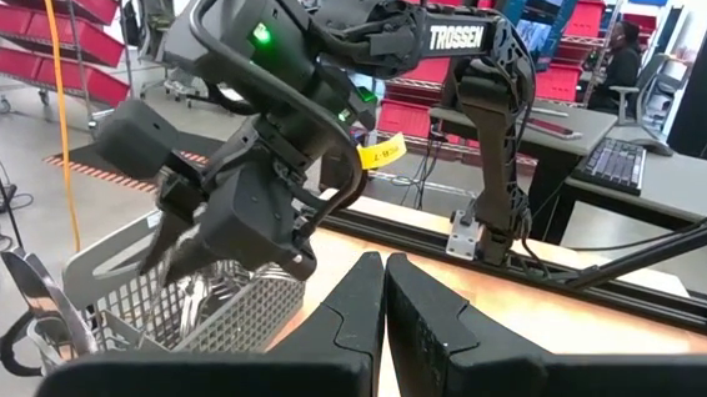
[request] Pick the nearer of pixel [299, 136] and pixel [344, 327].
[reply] Pixel [344, 327]
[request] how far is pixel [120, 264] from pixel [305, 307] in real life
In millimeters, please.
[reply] 286 mm
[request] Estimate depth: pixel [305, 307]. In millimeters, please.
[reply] 598 mm
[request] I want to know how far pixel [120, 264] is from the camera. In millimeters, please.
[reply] 374 mm
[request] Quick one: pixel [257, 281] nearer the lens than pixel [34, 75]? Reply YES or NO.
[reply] YES
